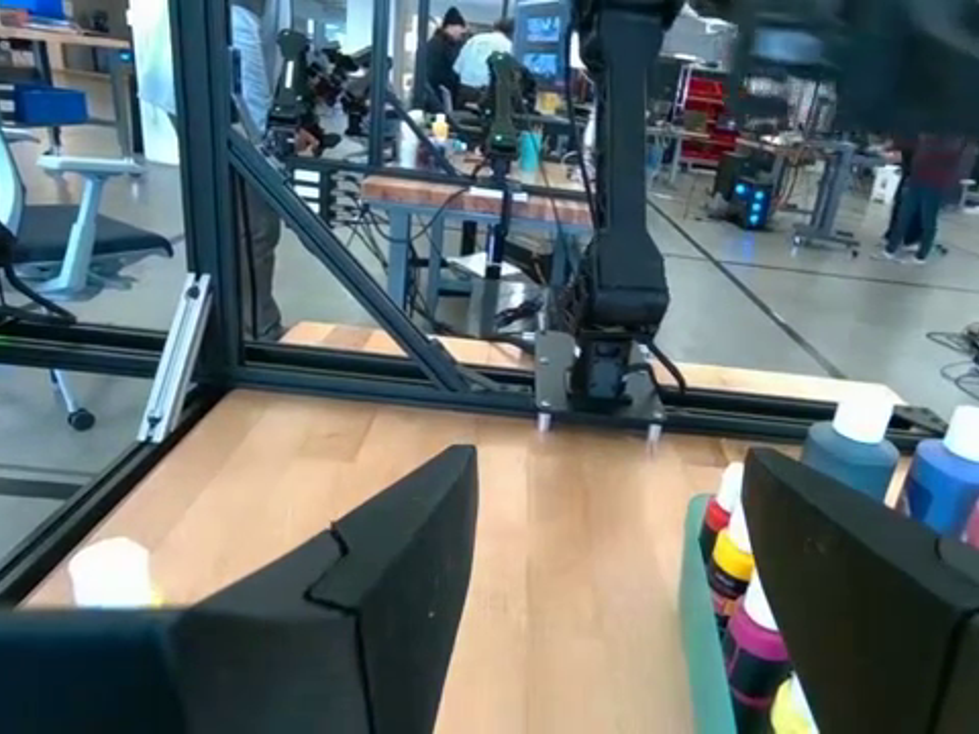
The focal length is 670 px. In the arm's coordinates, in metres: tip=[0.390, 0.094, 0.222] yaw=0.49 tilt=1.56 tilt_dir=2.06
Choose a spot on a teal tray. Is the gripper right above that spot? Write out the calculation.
Teal tray: at (706, 665)
Where the gripper would land: below the image
Offset right in the image ≈ 0.088 m
Offset up in the image ≈ 0.164 m
Image right, in the arm's axes = (cos(yaw), sin(yaw)) = (cos(0.49), sin(0.49)) = (0.882, 0.471)
Image up, in the arm's axes = (-sin(yaw), cos(yaw)) = (-0.471, 0.882)
Move = offset right × image right + offset up × image up = 0.088 × (0.882, 0.471) + 0.164 × (-0.471, 0.882) = (0.000, 0.186) m
New position = tip + move = (0.390, 0.094) + (0.000, 0.186) = (0.390, 0.280) m
Length of the move = √(0.000² + 0.186²) = 0.186 m
Lined up (within 0.02 m)? 0.186 ≥ 0.02, so no
